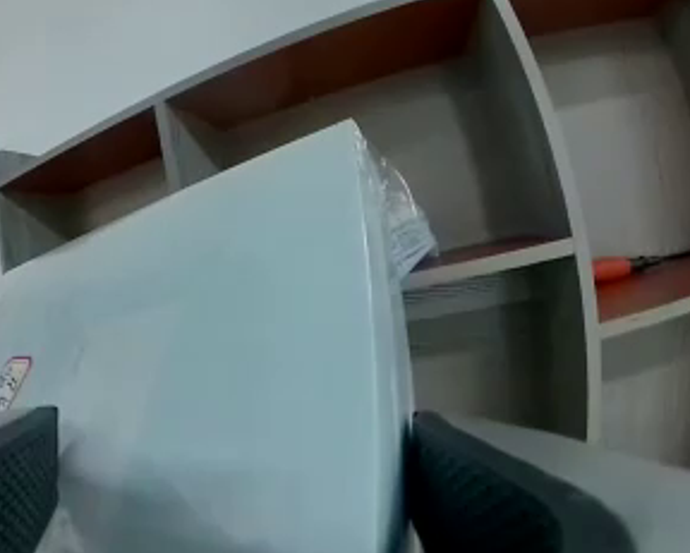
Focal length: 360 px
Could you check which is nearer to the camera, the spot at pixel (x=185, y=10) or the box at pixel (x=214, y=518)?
The box at pixel (x=214, y=518).
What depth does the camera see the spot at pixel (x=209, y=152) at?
Approximately 364 mm.
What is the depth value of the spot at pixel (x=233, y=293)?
Approximately 94 mm.
